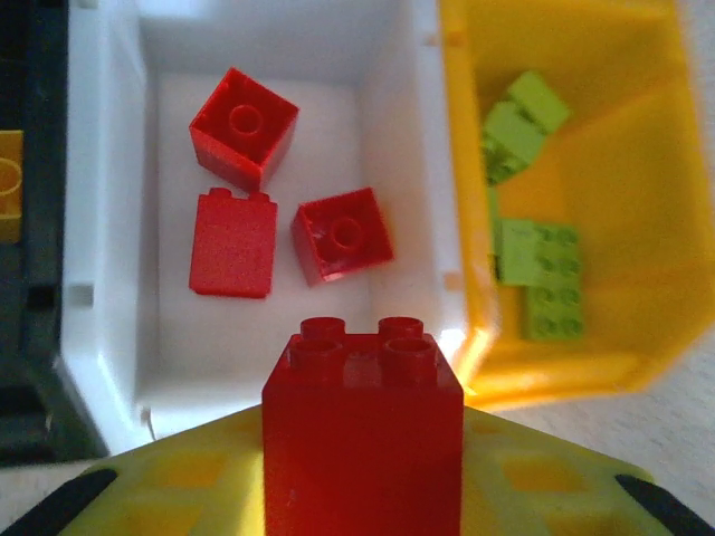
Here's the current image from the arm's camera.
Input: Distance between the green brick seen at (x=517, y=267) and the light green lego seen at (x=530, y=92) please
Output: 92 mm.
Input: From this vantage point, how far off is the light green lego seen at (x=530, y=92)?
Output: 220 mm.
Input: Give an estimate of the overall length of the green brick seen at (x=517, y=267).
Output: 31 mm.
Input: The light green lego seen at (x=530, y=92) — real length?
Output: 33 mm.
